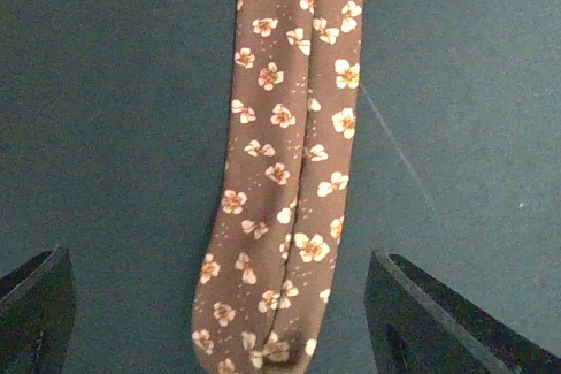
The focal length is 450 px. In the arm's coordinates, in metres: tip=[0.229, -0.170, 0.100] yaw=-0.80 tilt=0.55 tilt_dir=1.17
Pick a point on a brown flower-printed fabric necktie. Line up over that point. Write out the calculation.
Brown flower-printed fabric necktie: pixel (266, 279)
Going straight down, the gripper lands at: (270, 218)
Error right in the picture ≈ -0.001 m
Error up in the picture ≈ -0.024 m
Picture right, in the arm's axes = (cos(yaw), sin(yaw)) = (cos(-0.80), sin(-0.80)) = (0.697, -0.717)
Picture up, in the arm's axes = (-sin(yaw), cos(yaw)) = (0.717, 0.697)
Move = error right · picture right + error up · picture up = -0.001 · (0.697, -0.717) + (-0.024) · (0.717, 0.697) = (-0.018, -0.016) m
Goal = tip + move = (0.229, -0.170) + (-0.018, -0.016) = (0.211, -0.186) m
Length of the move = √((-0.018)² + (-0.016)²) = 0.024 m
Lined up before moving (within 0.02 m)? 0.024 ≥ 0.02, so no
